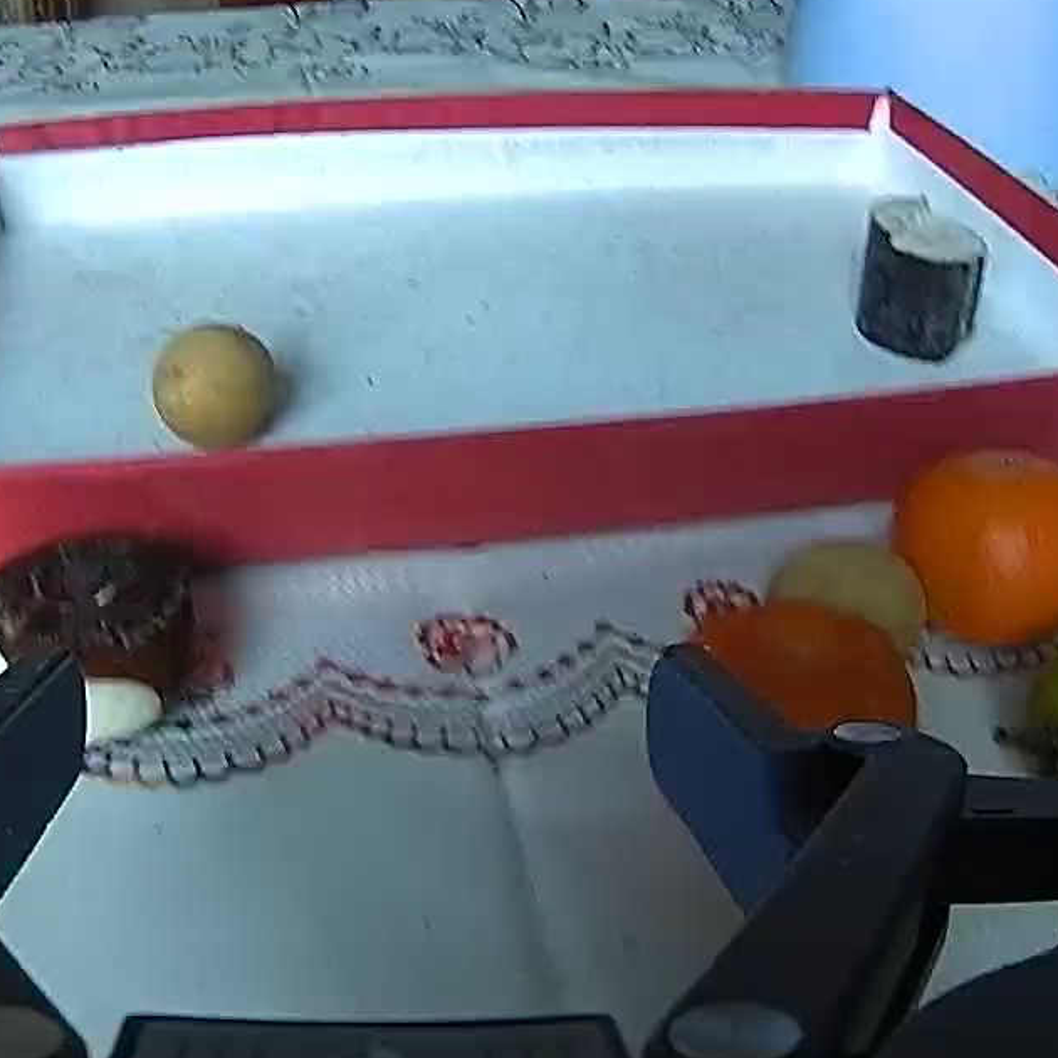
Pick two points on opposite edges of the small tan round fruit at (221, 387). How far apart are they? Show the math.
Real size ≈ 3.1 cm
Edges: (150, 387), (288, 387)
Apparent size = 288 − 150 = 138 px
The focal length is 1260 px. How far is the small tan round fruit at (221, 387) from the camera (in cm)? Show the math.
Distance = focal length × real size ÷ apparent size = 1260 × 3.1 ÷ 138 = 28.3 cm
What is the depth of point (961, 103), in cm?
43.9
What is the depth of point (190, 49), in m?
0.61
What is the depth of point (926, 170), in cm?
39.7
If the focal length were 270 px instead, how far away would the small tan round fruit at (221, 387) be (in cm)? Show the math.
Distance = focal length × real size ÷ apparent size = 270 × 3.1 ÷ 138 = 6.1 cm
